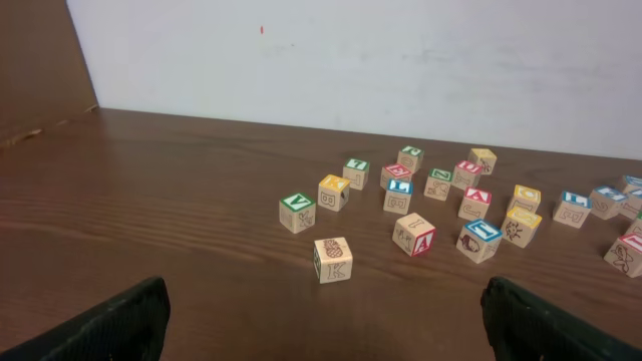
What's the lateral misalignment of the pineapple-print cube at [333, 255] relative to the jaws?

Right: 10 millimetres.

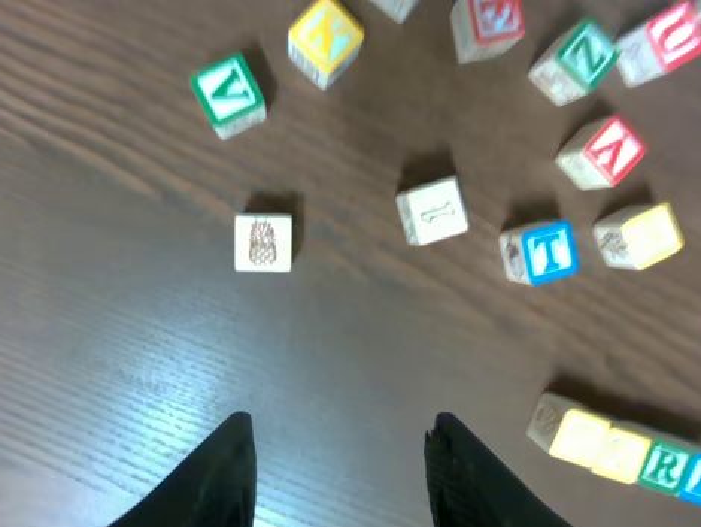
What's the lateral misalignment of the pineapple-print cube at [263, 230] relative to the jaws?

Left: 39 millimetres.

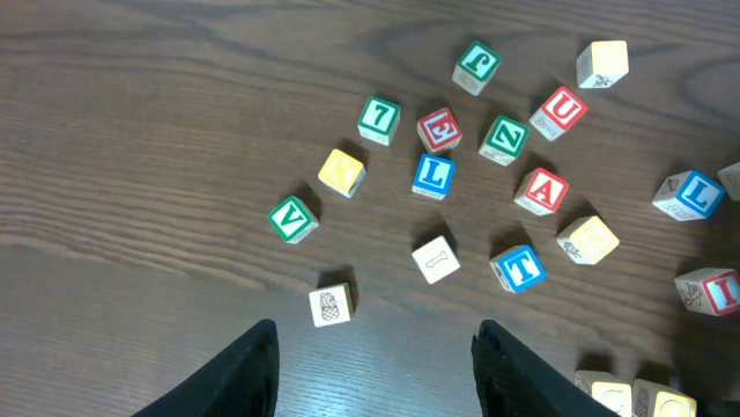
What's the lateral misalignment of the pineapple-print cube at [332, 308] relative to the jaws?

Left: 33 millimetres.

